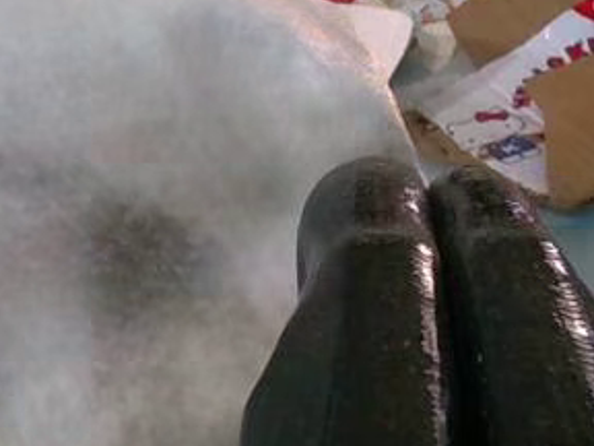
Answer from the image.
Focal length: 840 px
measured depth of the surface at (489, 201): 3.4 inches
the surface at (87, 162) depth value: 4.5 inches
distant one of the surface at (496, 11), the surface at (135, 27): The surface at (496, 11)
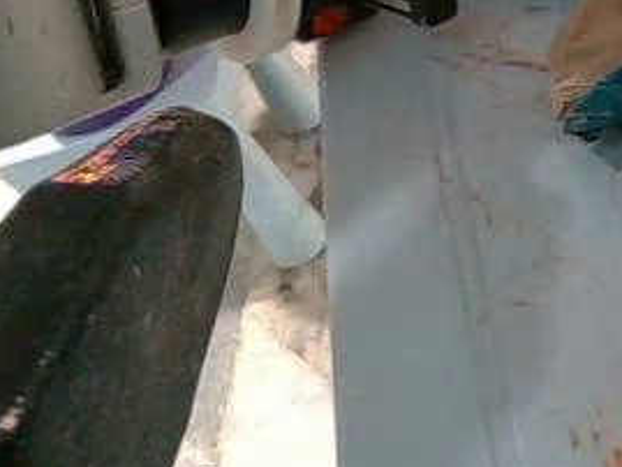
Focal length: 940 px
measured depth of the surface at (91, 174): 3.3 inches
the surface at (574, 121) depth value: 7.8 inches
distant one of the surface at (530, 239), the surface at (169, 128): The surface at (530, 239)
